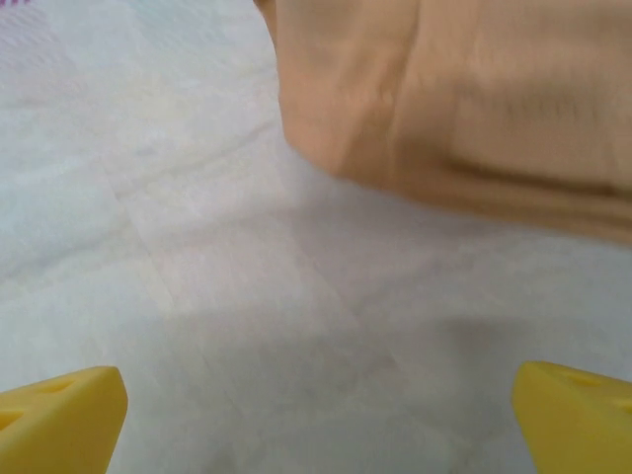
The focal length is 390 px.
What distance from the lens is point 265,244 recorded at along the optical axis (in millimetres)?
174

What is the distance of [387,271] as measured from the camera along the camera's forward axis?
0.160 meters

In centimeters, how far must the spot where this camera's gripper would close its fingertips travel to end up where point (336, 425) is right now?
4.4

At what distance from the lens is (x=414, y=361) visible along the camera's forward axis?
0.137 meters

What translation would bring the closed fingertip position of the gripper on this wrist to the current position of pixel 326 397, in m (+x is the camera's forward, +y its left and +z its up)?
(0.040, -0.004, -0.019)

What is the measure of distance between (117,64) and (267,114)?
14.1 cm

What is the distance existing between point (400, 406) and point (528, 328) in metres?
0.056

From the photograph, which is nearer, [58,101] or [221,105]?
[221,105]

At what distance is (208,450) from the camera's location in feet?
0.413

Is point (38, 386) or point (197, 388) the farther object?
point (197, 388)

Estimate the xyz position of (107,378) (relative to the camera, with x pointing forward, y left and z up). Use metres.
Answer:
(0.087, 0.046, -0.032)

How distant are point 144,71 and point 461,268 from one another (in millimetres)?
253

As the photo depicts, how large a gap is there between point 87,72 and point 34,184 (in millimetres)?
117

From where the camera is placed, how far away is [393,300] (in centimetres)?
15.2

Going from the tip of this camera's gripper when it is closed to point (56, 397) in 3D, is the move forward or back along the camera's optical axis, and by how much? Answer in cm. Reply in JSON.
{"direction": "back", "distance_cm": 1.9}

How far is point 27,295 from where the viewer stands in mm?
169

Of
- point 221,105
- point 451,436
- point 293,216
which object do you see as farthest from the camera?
point 221,105

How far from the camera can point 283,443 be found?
12.5 cm

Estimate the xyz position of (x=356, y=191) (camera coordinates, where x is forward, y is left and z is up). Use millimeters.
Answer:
(188, -22, 23)

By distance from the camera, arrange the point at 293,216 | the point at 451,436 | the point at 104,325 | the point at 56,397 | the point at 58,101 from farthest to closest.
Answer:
1. the point at 58,101
2. the point at 293,216
3. the point at 104,325
4. the point at 451,436
5. the point at 56,397

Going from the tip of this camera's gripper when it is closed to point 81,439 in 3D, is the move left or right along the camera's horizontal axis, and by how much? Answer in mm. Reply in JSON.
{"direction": "left", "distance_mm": 48}

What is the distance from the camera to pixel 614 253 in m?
0.155

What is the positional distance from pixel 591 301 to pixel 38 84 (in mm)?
359

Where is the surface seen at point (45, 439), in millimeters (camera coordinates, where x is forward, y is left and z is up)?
(68, 47, -36)

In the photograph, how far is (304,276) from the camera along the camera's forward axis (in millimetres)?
162

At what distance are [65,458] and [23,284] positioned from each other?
5.15 inches
